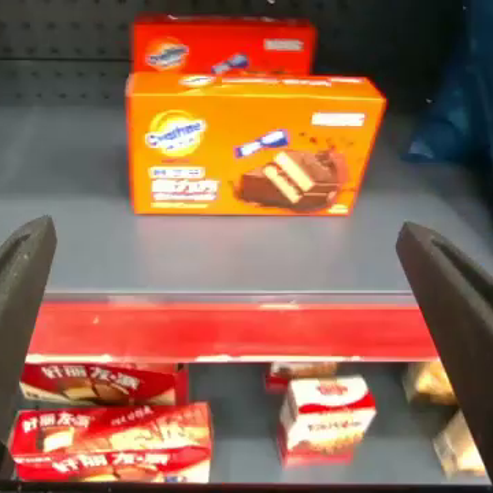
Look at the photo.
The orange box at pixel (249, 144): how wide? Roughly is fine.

The orange box at pixel (249, 144) is approximately 105 millimetres in width.

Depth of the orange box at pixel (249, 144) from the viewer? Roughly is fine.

The orange box at pixel (249, 144) lies at roughly 326 millimetres from the camera.

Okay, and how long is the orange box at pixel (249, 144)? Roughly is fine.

The object referred to as the orange box at pixel (249, 144) is roughly 177 millimetres long.

